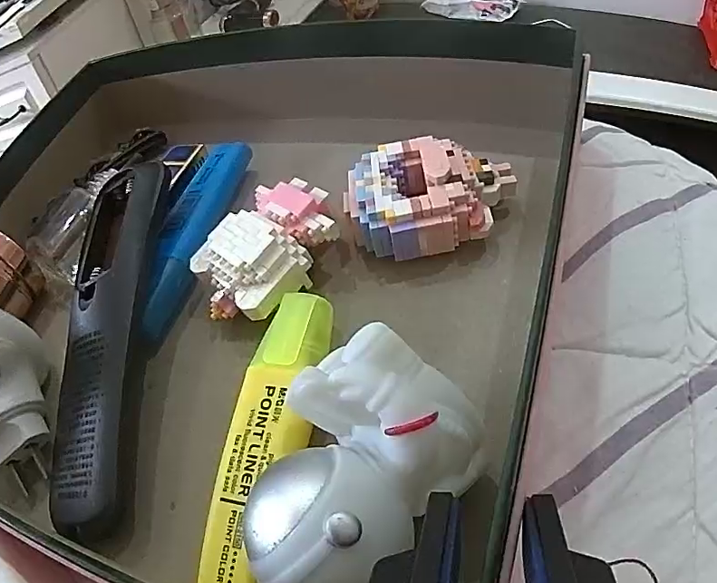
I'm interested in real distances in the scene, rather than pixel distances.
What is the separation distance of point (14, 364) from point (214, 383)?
84 mm

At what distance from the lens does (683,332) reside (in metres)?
0.17

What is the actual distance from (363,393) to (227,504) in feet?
0.20

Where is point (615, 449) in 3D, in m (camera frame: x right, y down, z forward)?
(0.075, 0.046, 0.147)

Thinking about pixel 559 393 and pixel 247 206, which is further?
pixel 247 206

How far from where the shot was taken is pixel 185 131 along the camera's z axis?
30.1 centimetres

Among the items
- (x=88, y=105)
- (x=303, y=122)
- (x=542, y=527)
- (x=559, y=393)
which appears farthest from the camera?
(x=88, y=105)

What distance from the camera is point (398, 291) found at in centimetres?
20.0

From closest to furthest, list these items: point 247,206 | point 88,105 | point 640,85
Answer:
point 247,206 → point 88,105 → point 640,85

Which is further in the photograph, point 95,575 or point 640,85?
point 640,85

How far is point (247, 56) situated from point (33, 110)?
2.796 feet

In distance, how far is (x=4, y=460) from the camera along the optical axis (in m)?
0.17

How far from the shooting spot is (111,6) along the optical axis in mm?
921

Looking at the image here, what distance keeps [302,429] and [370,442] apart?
44mm

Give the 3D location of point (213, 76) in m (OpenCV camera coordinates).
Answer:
(-0.081, -0.115, 0.279)

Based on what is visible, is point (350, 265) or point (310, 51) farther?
point (310, 51)

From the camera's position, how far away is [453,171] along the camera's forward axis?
20.1 cm

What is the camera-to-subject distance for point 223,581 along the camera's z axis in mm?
140

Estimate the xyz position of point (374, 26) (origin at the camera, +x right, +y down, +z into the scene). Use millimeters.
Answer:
(2, -120, 235)

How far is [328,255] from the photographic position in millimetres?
214

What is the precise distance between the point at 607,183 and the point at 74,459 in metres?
0.23

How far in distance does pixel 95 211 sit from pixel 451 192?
15.0cm

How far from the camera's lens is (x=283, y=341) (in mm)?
177
